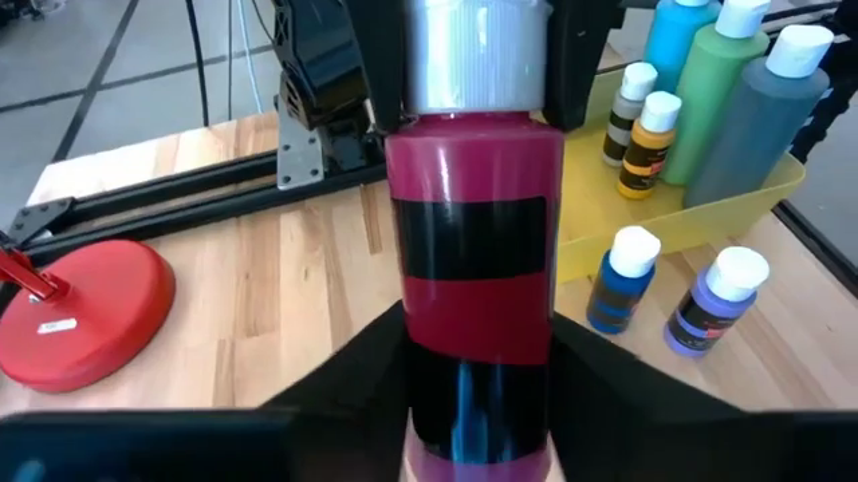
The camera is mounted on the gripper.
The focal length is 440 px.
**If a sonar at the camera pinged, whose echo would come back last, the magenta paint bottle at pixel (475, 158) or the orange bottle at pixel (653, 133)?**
the orange bottle

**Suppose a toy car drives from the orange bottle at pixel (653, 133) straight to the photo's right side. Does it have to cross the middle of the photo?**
no

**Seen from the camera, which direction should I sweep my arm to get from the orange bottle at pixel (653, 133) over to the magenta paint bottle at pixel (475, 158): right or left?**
left

